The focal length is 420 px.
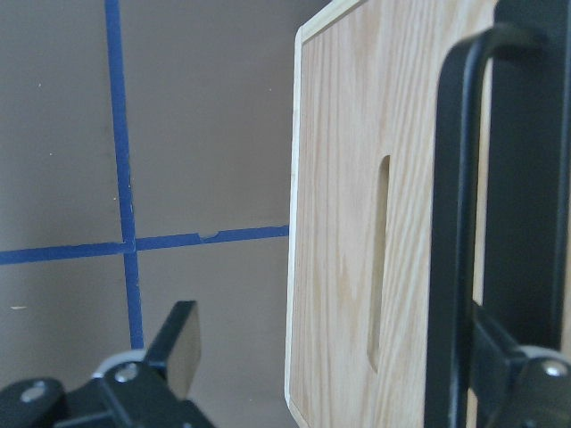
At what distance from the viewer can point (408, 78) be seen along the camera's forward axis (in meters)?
0.21

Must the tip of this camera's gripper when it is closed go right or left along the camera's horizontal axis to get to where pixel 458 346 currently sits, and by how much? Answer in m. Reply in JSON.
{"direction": "right", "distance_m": 0.039}

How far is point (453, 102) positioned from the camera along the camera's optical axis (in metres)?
0.12

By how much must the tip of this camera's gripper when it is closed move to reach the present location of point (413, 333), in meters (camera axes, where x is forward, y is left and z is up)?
(0.045, -0.048, -0.020)

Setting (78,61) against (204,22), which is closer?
(78,61)

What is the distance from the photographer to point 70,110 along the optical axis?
301 millimetres

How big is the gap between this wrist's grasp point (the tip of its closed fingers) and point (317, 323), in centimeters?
16.1

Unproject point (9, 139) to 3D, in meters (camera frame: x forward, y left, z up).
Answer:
(0.290, 0.198, 0.051)

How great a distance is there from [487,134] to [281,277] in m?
0.25

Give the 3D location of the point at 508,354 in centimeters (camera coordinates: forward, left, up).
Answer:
(11.0, -5.7, -3.7)

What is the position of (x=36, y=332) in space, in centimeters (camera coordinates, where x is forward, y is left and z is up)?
(31.1, 19.2, -9.0)

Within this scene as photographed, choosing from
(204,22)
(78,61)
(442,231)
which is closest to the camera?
(442,231)

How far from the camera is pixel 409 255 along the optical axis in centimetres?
20.7

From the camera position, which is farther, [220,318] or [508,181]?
[220,318]

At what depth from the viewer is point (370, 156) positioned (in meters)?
0.24

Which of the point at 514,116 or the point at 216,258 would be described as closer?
the point at 514,116

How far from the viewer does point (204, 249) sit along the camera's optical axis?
0.35m

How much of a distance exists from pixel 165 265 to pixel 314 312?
0.412 feet

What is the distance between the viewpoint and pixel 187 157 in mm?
333

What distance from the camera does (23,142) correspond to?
11.56 inches

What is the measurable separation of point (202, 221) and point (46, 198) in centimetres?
11.3

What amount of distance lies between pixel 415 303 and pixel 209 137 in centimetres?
21.2

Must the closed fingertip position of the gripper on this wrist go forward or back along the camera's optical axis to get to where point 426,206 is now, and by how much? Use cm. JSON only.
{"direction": "forward", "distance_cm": 3.6}

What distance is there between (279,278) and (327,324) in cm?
8.7

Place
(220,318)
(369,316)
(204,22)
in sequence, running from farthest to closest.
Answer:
1. (220,318)
2. (204,22)
3. (369,316)

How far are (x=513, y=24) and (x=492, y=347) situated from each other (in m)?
0.10

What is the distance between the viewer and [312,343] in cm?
32.4
